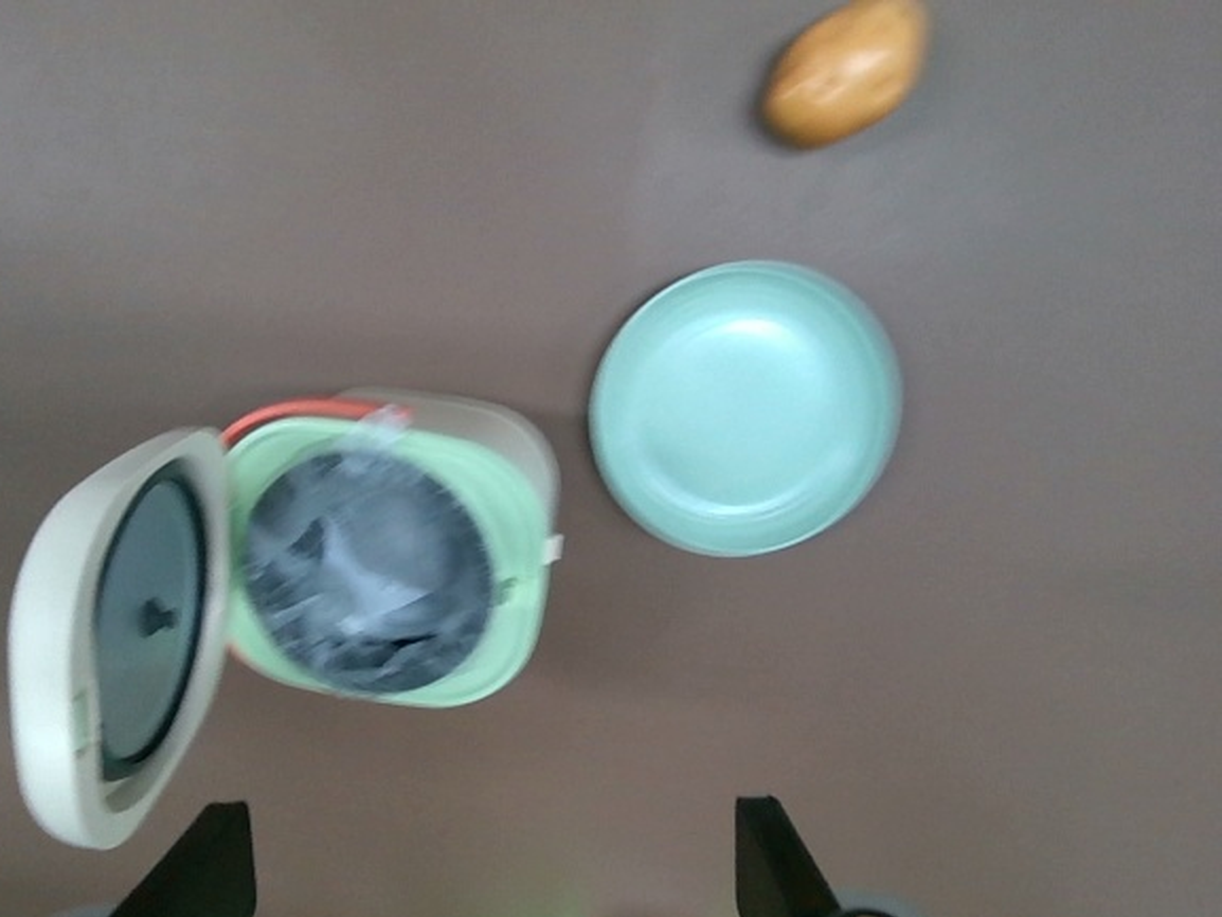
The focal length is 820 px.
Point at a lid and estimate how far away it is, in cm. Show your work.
Pixel: (123, 581)
Edges: (118, 458), (118, 843)
Apparent span = 843 − 458 = 385 px
True span ≈ 17.1 cm
Distance = focal length × true span ÷ apparent span = 820 × 17.1 ÷ 385 = 36.4 cm
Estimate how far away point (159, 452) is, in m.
0.350
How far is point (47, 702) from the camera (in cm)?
30.1
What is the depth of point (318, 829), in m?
0.708
